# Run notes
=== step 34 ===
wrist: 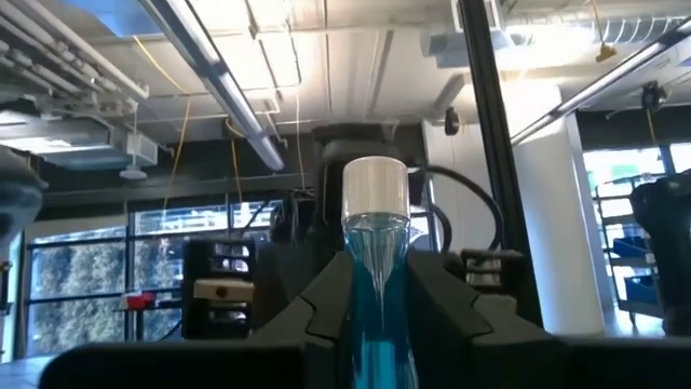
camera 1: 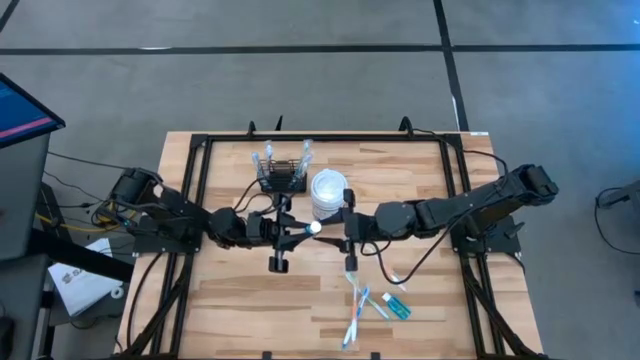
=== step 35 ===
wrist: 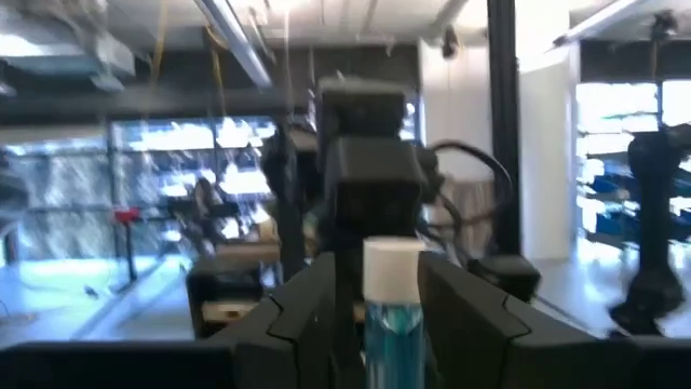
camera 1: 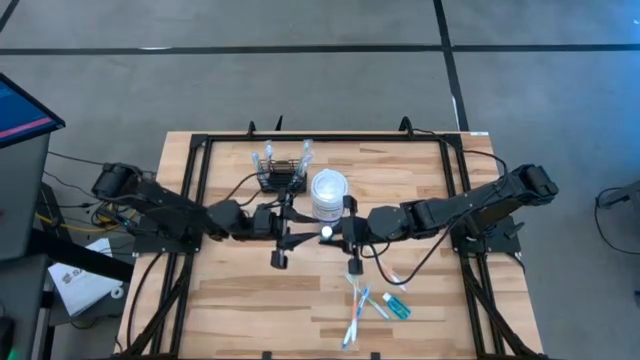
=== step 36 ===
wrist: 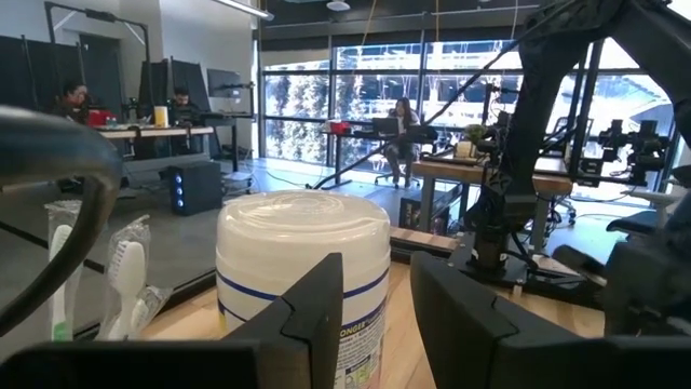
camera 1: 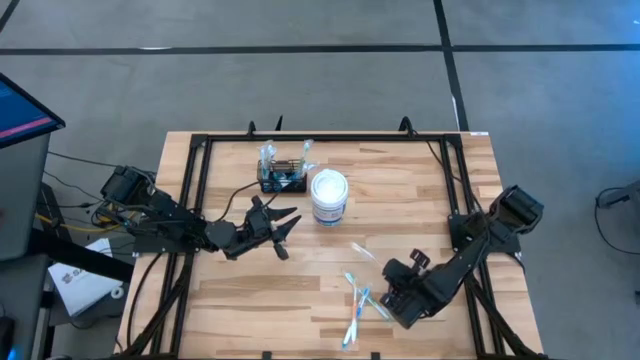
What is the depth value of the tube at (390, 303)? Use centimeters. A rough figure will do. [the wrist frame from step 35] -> Close to 11 cm.
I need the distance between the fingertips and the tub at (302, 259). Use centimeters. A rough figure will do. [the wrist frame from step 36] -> I'd put it at 7 cm.
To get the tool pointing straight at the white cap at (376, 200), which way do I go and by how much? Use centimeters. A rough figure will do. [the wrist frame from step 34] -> 0 cm left and 2 cm up, then it's aligned.
